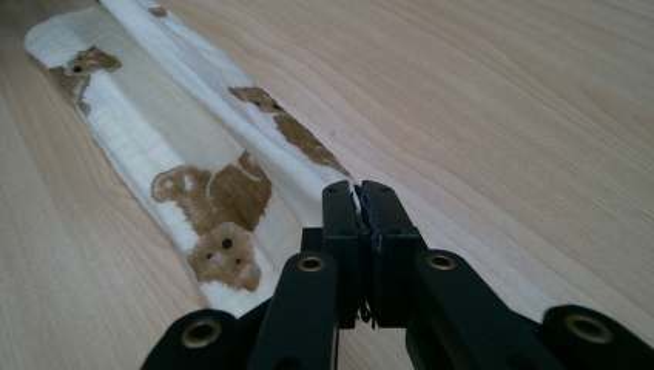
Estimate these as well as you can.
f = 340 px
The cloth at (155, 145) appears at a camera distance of 19.1 centimeters.
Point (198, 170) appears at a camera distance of 18.0 centimeters.
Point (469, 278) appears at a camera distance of 6.4 centimeters.
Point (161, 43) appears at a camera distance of 21.3 centimeters.
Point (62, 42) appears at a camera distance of 25.0 centimeters.
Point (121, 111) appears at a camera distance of 20.8 centimeters.
